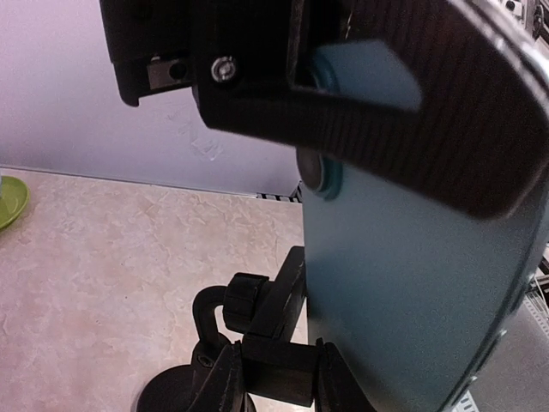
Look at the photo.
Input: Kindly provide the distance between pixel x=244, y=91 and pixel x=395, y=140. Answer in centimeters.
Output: ~4.0 centimeters.
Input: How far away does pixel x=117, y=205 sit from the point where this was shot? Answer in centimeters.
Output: ~43.9 centimeters.
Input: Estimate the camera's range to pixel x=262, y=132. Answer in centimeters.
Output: ~6.6 centimeters.
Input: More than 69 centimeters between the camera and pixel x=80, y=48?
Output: Nope.
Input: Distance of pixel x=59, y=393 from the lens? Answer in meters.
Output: ~0.195 meters.
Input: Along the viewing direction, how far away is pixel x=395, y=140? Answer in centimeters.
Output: ~4.2 centimeters.
